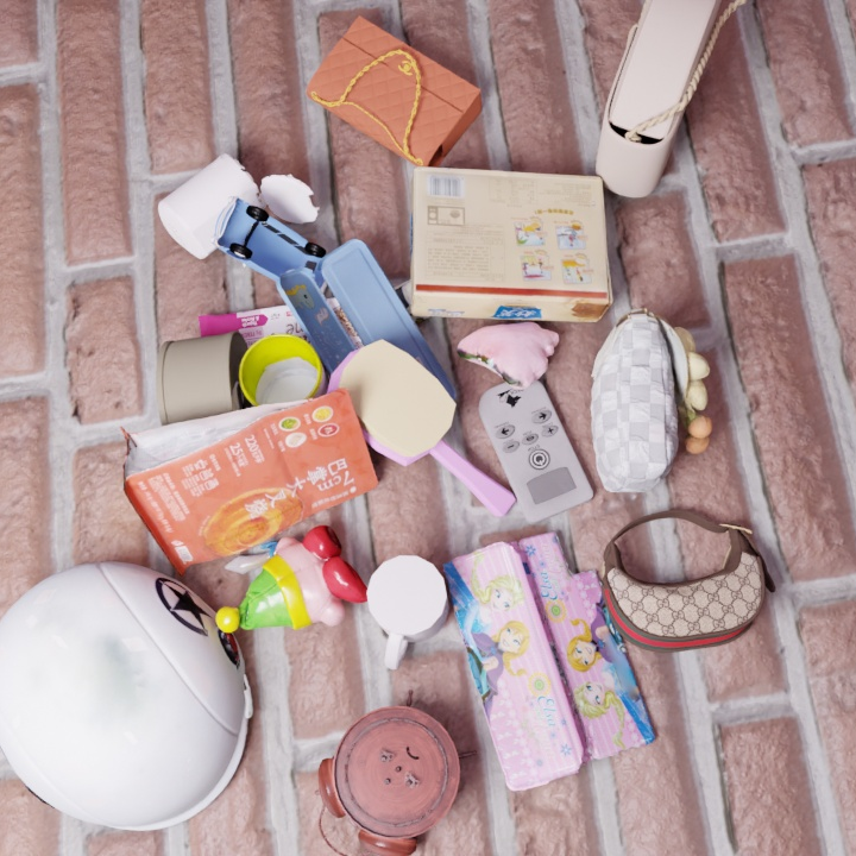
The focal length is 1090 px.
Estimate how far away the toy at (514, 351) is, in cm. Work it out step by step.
Edges: (469, 333), (546, 372)
Physical size ≈ 9.1 cm
Size in the image = √((546 - 469)² + (372 - 333)²) = 86 px
Distance from the camera = focal length × physical size / size in the image = 1090 × 9.1 / 86 = 115.3 cm
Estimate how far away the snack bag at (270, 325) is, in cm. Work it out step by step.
Edges: (198, 320), (351, 323)
Physical size ≈ 16.6 cm
Size in the image = √((351 - 198)² + (323 - 320)²) = 153 px
Distance from the camera = focal length × physical size / size in the image = 1090 × 16.6 / 153 = 118.3 cm
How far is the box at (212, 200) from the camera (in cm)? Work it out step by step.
Edges: (166, 231), (306, 184)
Physical size ≈ 16.0 cm
Size in the image = √((306 - 166)² + (231 - 184)²) = 148 px
Distance from the camera = focal length × physical size / size in the image = 1090 × 16.0 / 148 = 117.8 cm
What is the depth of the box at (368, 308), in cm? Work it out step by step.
Edges: (356, 239), (453, 396)
Physical size ≈ 19.3 cm
Size in the image = √((453 - 356)² + (396 - 239)²) = 185 px
Distance from the camera = focal length × physical size / size in the image = 1090 × 19.3 / 185 = 113.7 cm
